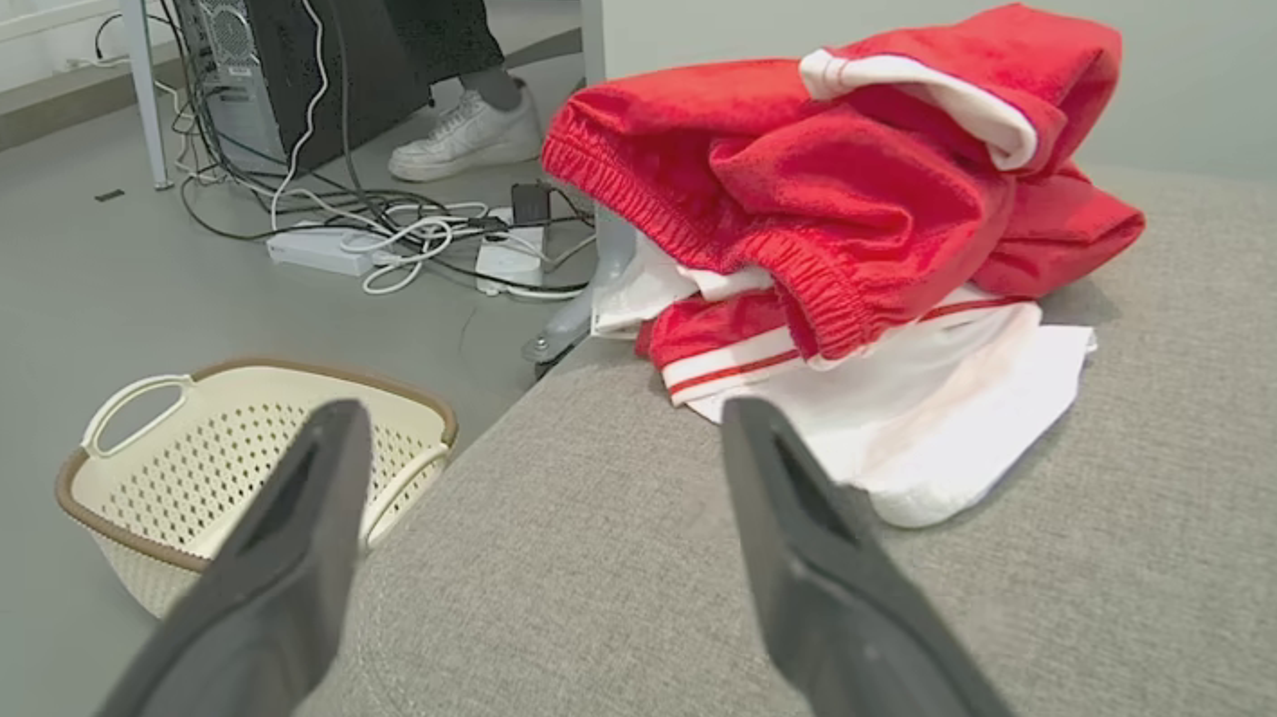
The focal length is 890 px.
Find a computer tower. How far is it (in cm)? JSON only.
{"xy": [262, 36], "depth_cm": 149.4}
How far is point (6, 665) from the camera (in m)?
0.738
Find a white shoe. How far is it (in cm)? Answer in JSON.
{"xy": [469, 132], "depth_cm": 158.4}
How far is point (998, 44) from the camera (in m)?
0.284
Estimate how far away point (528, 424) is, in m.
0.360
